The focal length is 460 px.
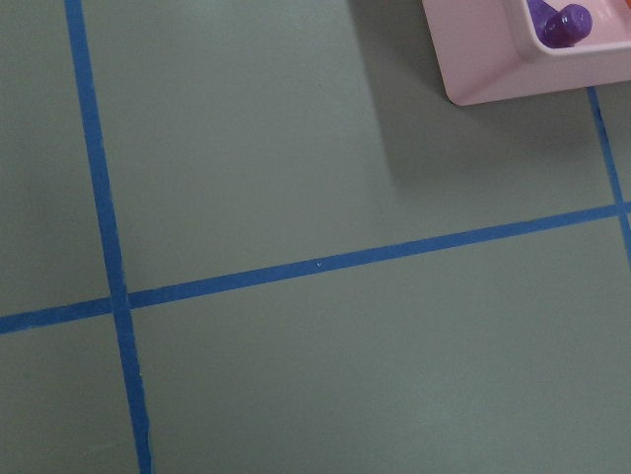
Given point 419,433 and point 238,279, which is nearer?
point 238,279

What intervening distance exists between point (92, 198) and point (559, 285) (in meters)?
0.351

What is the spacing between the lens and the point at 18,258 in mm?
272

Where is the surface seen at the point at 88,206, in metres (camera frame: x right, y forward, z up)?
(-0.141, 0.284, 0.020)

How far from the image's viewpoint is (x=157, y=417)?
0.928ft

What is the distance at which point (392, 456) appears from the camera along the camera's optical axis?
320 millimetres

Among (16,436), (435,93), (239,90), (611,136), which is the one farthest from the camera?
(611,136)

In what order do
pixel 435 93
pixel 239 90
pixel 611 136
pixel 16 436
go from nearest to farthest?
pixel 16 436 → pixel 239 90 → pixel 435 93 → pixel 611 136

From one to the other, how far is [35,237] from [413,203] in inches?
9.89

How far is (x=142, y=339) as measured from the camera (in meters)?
0.285

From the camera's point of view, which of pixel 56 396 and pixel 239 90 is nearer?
pixel 56 396

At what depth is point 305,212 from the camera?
0.320 m

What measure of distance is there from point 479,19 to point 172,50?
7.96 inches

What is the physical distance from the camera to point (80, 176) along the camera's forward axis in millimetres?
285

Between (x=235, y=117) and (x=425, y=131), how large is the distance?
0.143m

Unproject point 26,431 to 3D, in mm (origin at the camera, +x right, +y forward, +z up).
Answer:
(-168, 264, -111)

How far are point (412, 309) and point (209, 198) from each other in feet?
0.537

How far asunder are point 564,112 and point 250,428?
35.2 cm

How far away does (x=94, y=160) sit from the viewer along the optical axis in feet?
0.943

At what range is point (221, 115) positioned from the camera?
12.24 inches

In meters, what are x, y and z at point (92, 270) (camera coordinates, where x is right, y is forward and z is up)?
(-0.137, 0.281, -0.019)

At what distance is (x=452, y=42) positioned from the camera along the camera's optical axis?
1.070 ft

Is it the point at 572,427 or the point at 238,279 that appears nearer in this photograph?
the point at 238,279
